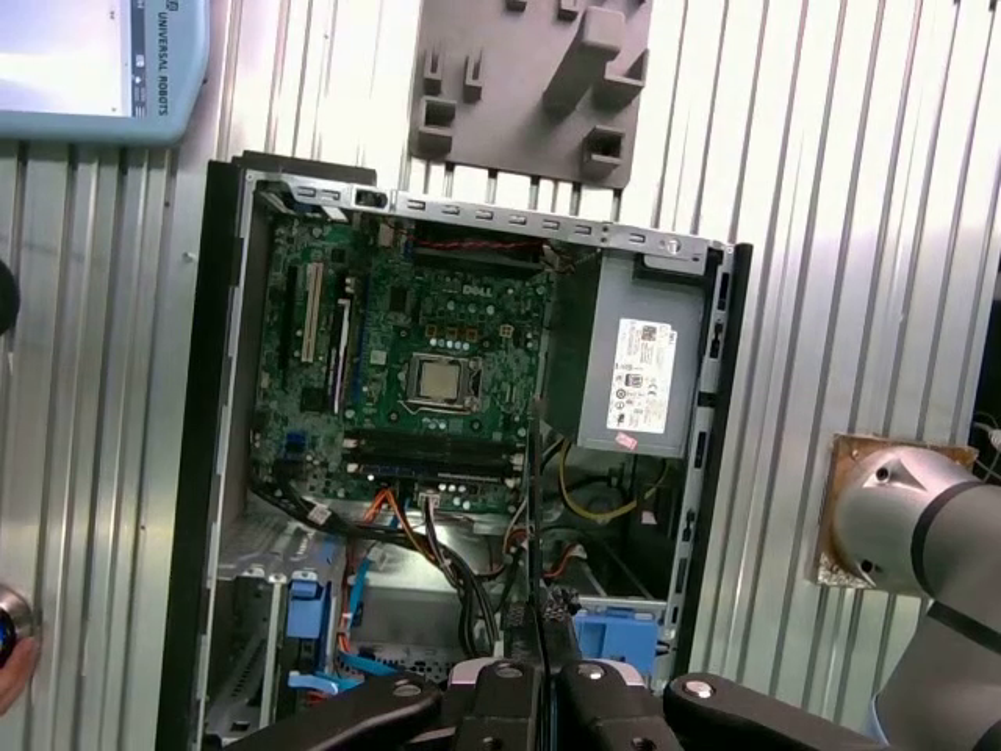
(1) Would you say the CPU socket is wider than 39 mm?
Solution: yes
(2) What's the depth to the CPU socket? Answer in mm. No need to be exact.
Solution: 557 mm from the camera.
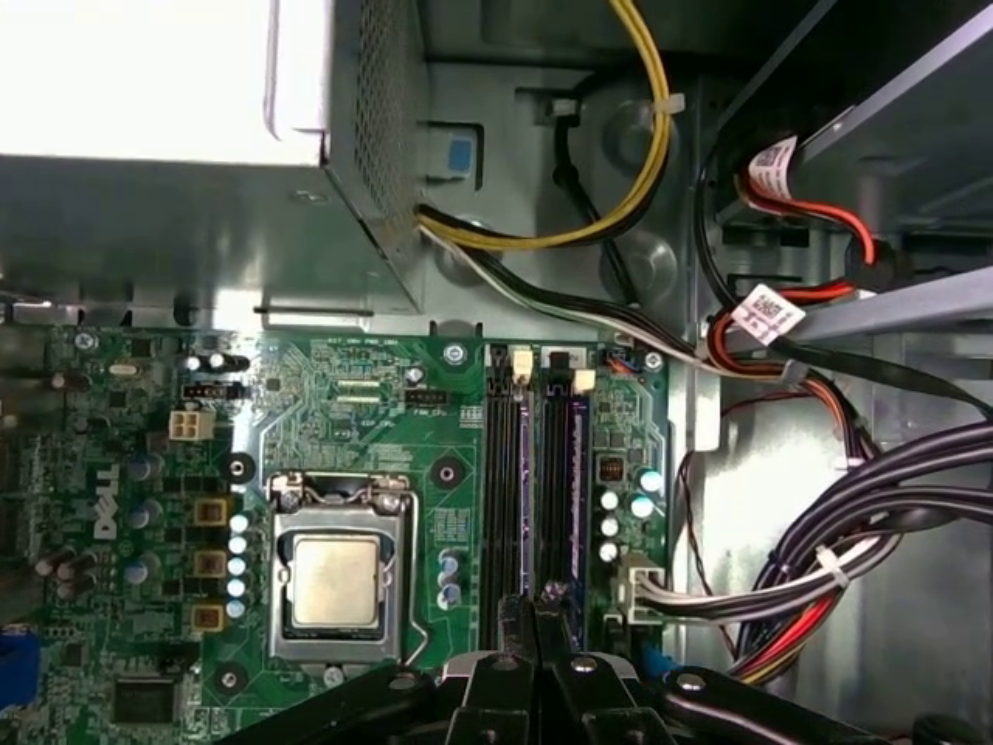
(3) What's the depth to the motherboard? Answer in mm. No need to be exact.
Solution: 213 mm from the camera.
